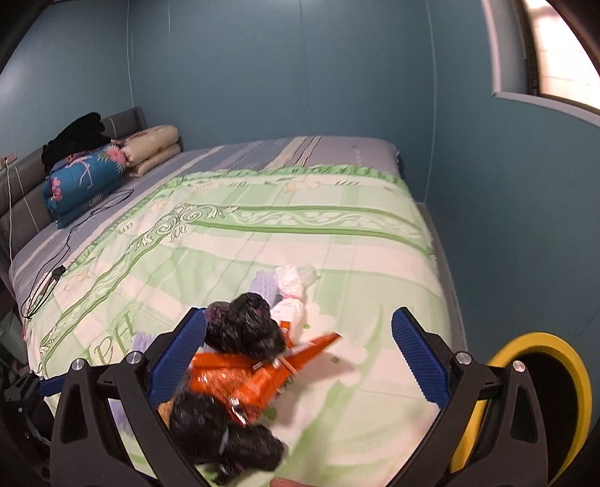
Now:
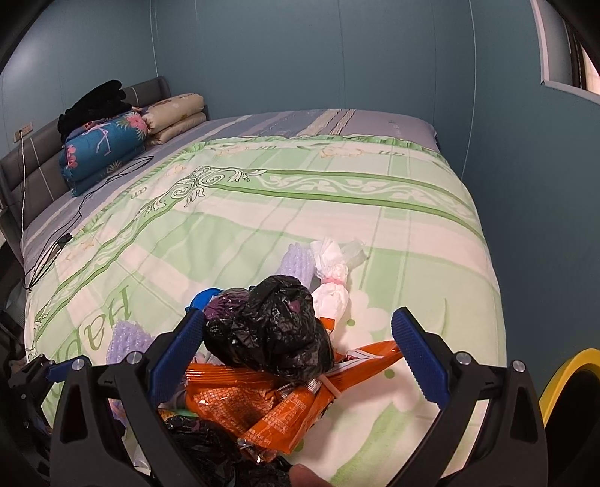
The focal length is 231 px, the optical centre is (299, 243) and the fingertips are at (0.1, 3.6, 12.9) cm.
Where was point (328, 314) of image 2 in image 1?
[286, 319]
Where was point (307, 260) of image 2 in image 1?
[271, 282]
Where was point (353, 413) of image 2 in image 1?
[311, 389]
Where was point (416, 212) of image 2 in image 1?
[361, 236]
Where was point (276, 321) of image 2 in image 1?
[248, 322]
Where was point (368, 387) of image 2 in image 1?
[319, 369]
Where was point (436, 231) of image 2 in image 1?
[377, 251]
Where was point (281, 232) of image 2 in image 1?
[252, 262]
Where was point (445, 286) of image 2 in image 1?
[382, 294]
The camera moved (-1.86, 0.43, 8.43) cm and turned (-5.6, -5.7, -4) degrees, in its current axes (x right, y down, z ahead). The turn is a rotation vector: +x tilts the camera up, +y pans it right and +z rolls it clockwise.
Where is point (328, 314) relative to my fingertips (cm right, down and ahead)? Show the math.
Same point in image 1: (286, 319)
Lens distortion: too large to triangulate
Estimated depth ~ 18.7 cm
Right of the camera ~ 2.4 cm
Down from the camera ~ 6.0 cm
Offset = (right, down, depth) - fingertips = (2.4, 6.0, 18.7) - (0.1, 3.6, 12.9) = (2.3, 2.4, 5.8) cm
Between the fingers? no
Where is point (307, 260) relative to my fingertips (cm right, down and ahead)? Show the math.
Same point in image 1: (271, 282)
Lens distortion: small
With the camera's turn undone = (271, 282) rotated by (5.6, 5.7, 4) degrees = (292, 258)
Parallax in x = 292 - 307 = -15 px
Pixels from centre = 292 - 299 = -7 px
Depth = (focal length * move right - pixels from centre * move ahead) / parallax = (231 * (-1.86) - (-7) * 8.43) / (-15) = (-429.66 - (-59.01)) / (-15) = -370.65 / (-15) = 24.7 cm
Right of the camera = (x - centre x) * depth / focal length = (307 - 299) * 24.7 / 231 = 0.9 cm
Down from the camera = (y - centre y) * depth / focal length = (260 - 243) * 24.7 / 231 = 1.8 cm
Offset = (right, down, depth) - fingertips = (0.9, 1.8, 24.7) - (0.1, 3.6, 12.9) = (0.8, -1.8, 11.8) cm
Between the fingers? no
